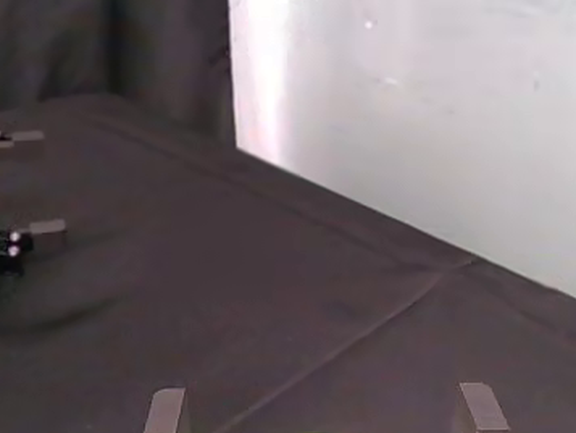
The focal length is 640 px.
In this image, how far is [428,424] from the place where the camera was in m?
0.329

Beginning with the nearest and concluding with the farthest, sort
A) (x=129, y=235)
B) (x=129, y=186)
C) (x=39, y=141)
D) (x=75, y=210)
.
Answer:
(x=39, y=141) → (x=129, y=235) → (x=75, y=210) → (x=129, y=186)

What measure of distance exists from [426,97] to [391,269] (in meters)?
0.394

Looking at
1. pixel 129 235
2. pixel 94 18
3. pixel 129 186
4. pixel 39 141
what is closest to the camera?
pixel 39 141

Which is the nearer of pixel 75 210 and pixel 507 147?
pixel 75 210

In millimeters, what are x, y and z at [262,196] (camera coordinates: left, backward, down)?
(23, -568, -17)

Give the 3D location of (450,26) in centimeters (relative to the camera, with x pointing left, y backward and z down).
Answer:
(-18.4, -74.4, -21.2)

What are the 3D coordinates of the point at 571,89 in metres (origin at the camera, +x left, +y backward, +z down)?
(-0.286, -0.657, -0.126)

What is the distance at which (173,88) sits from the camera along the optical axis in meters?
0.901

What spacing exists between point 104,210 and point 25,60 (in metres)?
0.334

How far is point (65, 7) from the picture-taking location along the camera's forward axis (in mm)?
784

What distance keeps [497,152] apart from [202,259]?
418 mm

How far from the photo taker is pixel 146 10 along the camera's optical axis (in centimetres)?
84.7

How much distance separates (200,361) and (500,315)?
0.196 m

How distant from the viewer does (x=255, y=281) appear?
1.479 feet

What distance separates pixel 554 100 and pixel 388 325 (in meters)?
0.390

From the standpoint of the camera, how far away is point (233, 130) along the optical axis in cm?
95.2

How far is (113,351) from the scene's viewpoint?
385 mm

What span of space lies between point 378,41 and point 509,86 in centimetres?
19.1

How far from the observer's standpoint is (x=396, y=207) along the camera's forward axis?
35.28 inches

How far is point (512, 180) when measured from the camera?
740 millimetres

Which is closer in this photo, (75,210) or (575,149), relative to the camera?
(75,210)
